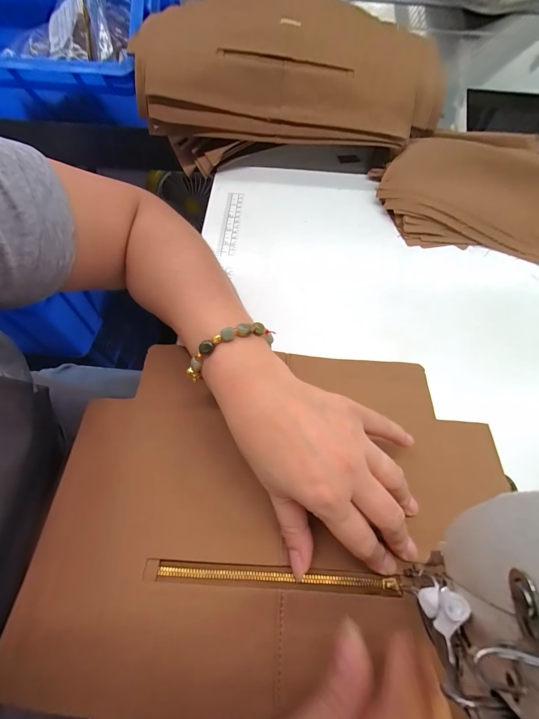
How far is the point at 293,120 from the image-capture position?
37.9 cm

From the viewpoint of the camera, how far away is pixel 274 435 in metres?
0.188

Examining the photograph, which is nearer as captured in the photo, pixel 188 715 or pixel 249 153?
pixel 188 715

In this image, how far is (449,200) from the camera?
1.195ft

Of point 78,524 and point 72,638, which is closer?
point 72,638

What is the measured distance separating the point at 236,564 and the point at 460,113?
2.903ft

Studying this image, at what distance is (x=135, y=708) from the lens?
0.170 m

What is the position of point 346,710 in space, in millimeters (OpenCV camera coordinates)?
(36, 160, 138)

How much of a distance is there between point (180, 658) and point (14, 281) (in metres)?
0.271

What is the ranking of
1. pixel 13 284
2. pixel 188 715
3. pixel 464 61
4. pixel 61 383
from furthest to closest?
pixel 464 61, pixel 61 383, pixel 13 284, pixel 188 715

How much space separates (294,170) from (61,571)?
1.675ft

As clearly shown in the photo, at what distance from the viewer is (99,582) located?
0.637 ft

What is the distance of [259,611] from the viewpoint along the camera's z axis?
0.628 feet

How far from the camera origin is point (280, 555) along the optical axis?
20.9 cm

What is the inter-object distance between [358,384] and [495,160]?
34.2 cm

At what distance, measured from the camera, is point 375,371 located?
0.919 ft

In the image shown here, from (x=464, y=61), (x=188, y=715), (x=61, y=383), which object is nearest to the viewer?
(x=188, y=715)

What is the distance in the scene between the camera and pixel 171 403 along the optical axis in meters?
0.256

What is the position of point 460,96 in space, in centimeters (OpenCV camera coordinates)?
(40.9, -56.3, 59.4)

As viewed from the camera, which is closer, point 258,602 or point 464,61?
point 258,602

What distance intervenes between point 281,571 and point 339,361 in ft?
0.574

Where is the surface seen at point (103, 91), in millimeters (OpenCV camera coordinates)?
(-247, -400, 414)

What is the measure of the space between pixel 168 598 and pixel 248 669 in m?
0.062
